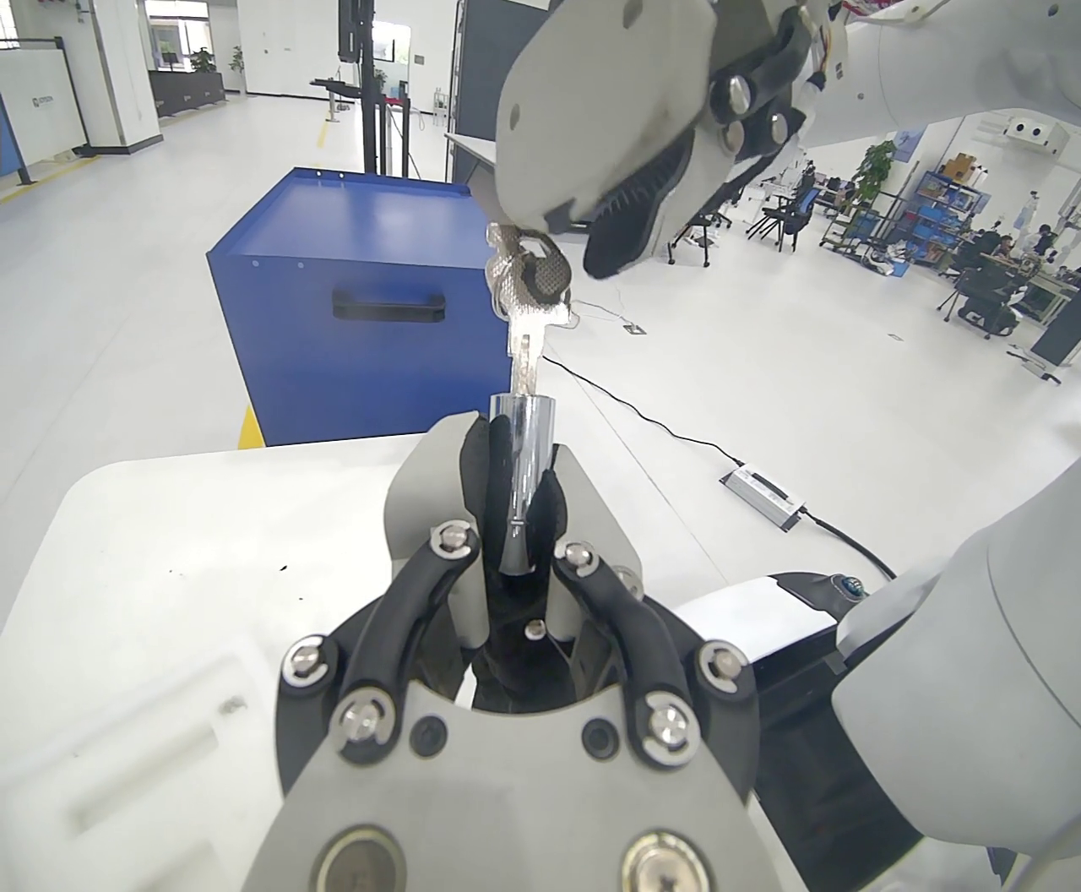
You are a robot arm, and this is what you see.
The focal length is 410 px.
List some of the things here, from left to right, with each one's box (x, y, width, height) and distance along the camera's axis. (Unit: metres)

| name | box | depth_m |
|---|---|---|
| green potted plant | [190, 47, 27, 26] | 5.077 |
| blue metal cabinet | [208, 168, 302, 277] | 0.498 |
| silver power adapter | [720, 464, 85, 68] | 1.425 |
| black office chair | [747, 187, 74, 66] | 4.826 |
| green potted plant | [853, 139, 44, 68] | 4.934 |
| blue storage rack | [888, 171, 101, 93] | 4.710 |

